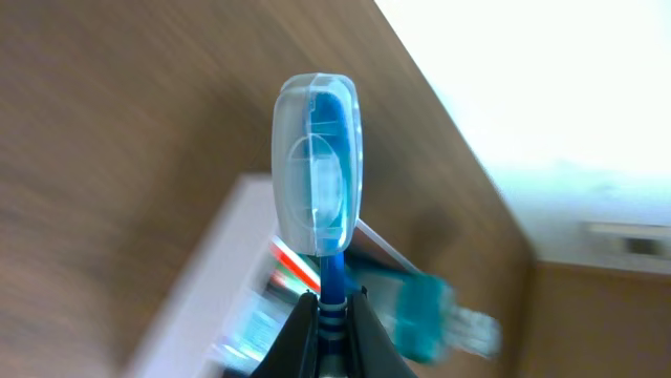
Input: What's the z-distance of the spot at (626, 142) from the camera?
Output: Approximately 489 mm.
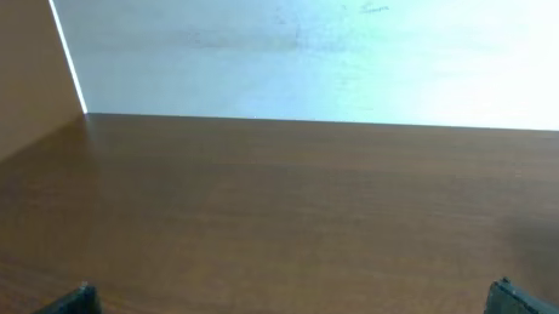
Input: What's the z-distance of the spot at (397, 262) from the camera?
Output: Approximately 345 mm.
